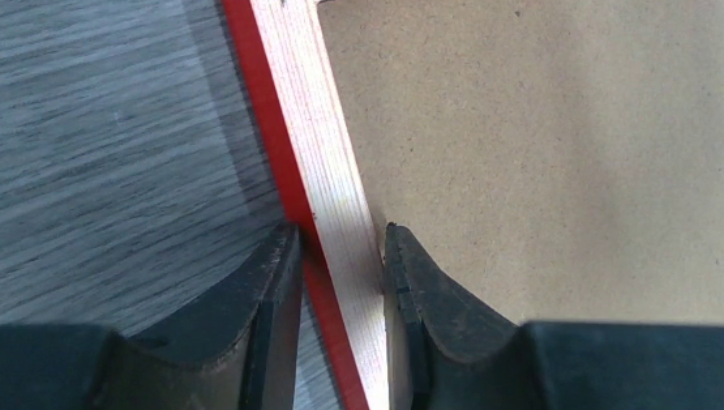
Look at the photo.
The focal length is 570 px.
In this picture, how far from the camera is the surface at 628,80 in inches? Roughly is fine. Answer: Roughly 8 in from the viewpoint.
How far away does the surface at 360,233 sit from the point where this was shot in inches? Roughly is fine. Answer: Close to 6 in.
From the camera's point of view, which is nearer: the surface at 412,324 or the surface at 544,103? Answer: Going with the surface at 412,324.
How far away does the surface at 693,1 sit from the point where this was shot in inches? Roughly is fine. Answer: 8 in, roughly.
